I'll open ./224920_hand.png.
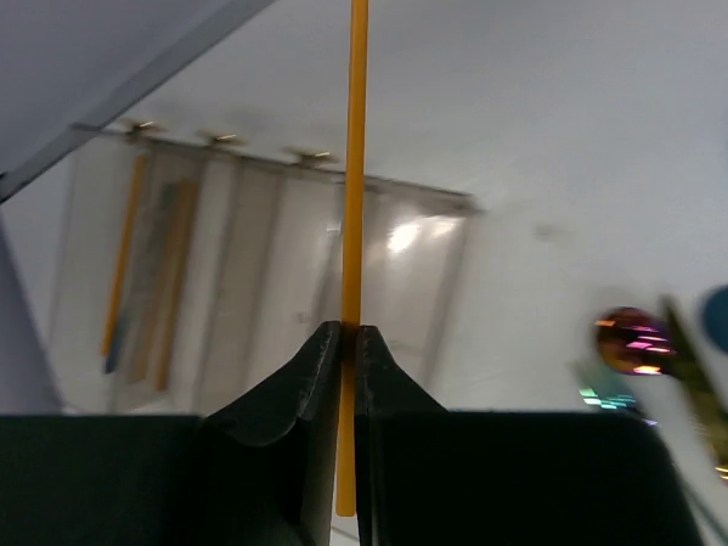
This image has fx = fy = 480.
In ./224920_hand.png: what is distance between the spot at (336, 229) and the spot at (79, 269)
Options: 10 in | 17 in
10 in
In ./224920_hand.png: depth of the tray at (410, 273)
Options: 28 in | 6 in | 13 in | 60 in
13 in
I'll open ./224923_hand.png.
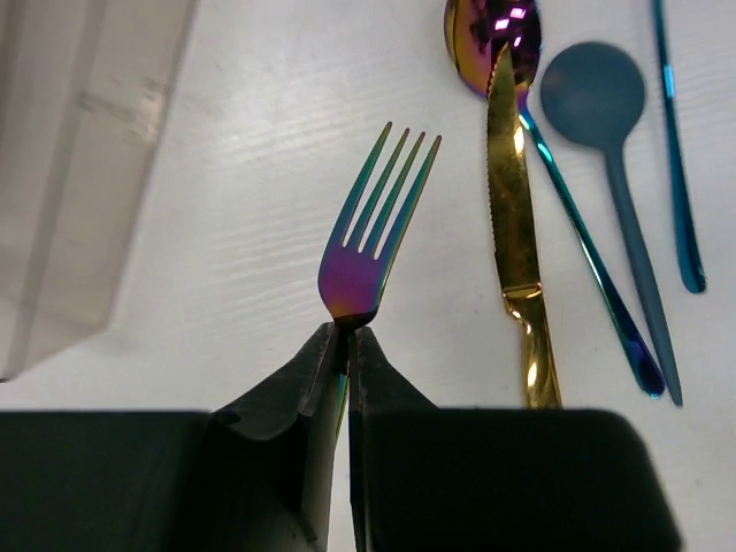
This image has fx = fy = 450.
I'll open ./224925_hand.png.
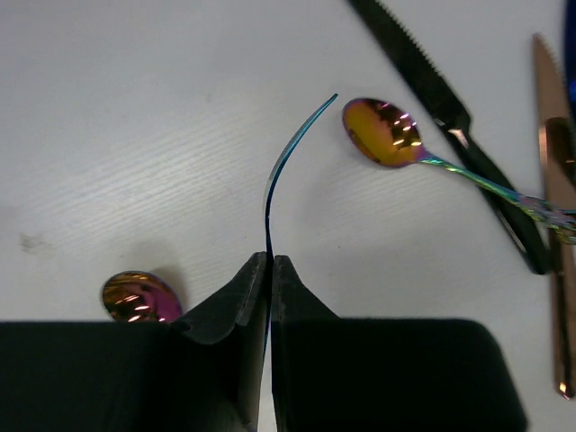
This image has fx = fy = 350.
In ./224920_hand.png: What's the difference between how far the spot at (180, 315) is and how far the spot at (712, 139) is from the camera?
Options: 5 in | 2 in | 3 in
5 in
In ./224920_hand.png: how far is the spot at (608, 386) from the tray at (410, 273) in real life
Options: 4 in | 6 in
6 in
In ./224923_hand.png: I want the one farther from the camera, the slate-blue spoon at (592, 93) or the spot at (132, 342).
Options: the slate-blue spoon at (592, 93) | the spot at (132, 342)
the spot at (132, 342)
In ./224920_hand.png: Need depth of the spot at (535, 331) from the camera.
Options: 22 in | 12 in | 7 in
12 in
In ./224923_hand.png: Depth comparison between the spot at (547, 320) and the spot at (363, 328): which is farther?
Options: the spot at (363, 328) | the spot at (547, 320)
the spot at (547, 320)
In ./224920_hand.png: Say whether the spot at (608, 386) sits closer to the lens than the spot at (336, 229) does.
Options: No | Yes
Yes
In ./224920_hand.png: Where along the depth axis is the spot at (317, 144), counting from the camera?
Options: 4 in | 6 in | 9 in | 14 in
14 in
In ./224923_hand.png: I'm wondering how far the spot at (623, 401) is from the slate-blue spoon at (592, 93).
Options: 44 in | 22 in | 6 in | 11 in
6 in
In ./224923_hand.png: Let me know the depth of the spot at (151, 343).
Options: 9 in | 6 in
9 in
